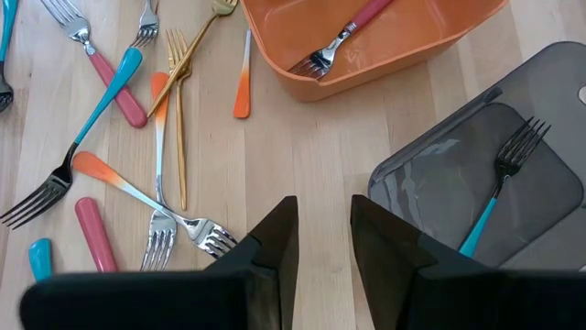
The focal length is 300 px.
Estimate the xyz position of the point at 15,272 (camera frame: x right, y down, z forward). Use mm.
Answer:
(-267, 103, 284)

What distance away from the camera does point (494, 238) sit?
0.26 m

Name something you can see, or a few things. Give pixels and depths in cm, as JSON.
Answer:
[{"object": "grey bin", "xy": [439, 183], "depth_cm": 27.6}]

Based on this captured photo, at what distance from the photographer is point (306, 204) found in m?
0.28

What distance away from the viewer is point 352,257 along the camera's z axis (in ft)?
0.89

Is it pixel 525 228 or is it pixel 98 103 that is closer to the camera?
pixel 525 228

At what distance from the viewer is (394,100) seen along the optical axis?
0.30 metres

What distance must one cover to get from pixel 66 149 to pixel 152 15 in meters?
0.17

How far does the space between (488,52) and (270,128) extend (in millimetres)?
237

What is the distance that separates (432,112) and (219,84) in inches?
8.56

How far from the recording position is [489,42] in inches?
11.97

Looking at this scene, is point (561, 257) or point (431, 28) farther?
point (431, 28)

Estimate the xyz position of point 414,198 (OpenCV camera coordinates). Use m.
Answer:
(0.113, 0.030, 0.275)

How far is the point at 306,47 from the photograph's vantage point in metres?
0.31

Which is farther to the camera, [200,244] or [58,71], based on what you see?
[58,71]

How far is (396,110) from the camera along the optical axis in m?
0.29

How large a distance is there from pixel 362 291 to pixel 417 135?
0.511 ft

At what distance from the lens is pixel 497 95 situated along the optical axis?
291mm
